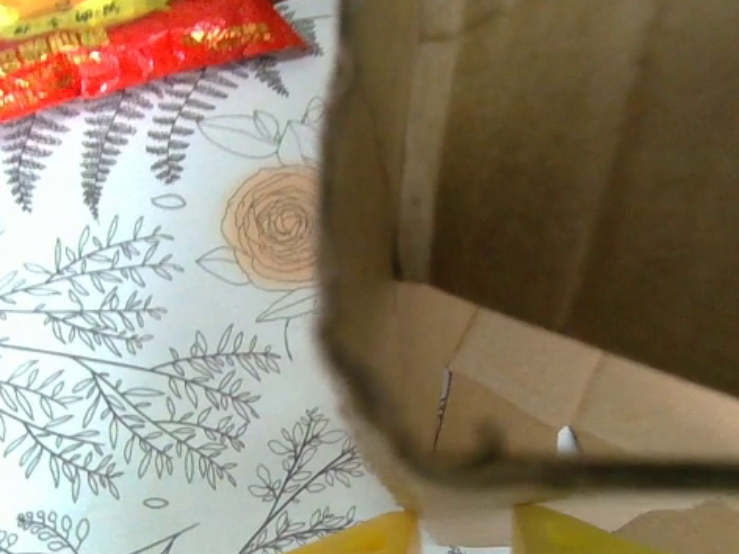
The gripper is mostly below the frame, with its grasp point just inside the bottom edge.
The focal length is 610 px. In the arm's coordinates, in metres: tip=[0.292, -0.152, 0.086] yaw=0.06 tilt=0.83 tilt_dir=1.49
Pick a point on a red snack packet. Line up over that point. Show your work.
Red snack packet: pixel (86, 17)
Going straight down, the gripper lands at: (428, 543)
Gap right in the picture ≈ -0.103 m
Gap up in the picture ≈ 0.143 m
Picture right, in the arm's axes = (cos(yaw), sin(yaw)) = (cos(0.06), sin(0.06)) = (0.998, 0.060)
Picture up, in the arm's axes = (-sin(yaw), cos(yaw)) = (-0.060, 0.998)
Move = gap right * picture right + gap up * picture up = -0.103 * (0.998, 0.060) + 0.143 * (-0.060, 0.998) = (-0.111, 0.137) m
New position = tip + move = (0.292, -0.152) + (-0.111, 0.137) = (0.181, -0.015) m
Length of the move = sqrt((-0.111)^2 + 0.137^2) = 0.176 m
Lined up already (within 0.02 m)? 0.176 >= 0.02, so no
